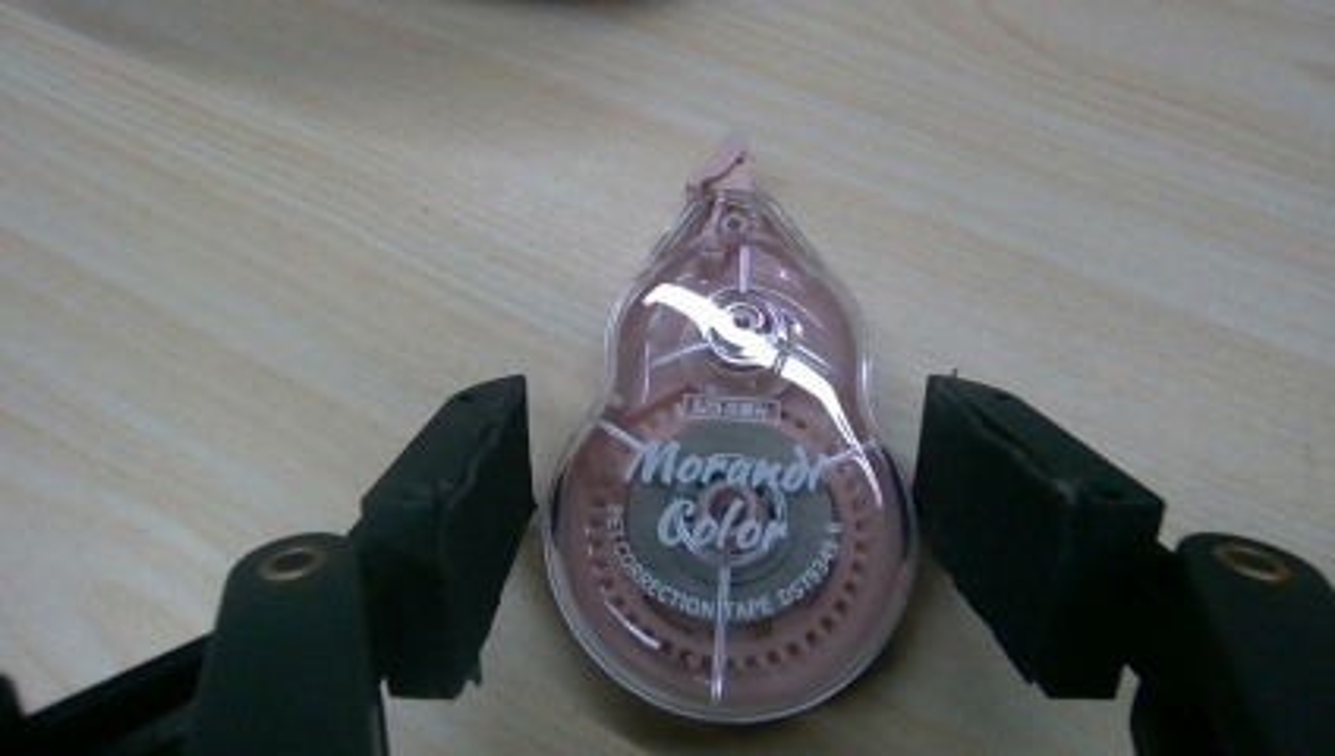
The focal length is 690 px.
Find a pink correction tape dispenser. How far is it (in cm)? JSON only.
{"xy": [728, 511], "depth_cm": 8.3}
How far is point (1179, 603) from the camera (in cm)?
6.1
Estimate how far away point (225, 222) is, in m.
0.137
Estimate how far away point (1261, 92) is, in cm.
14.0
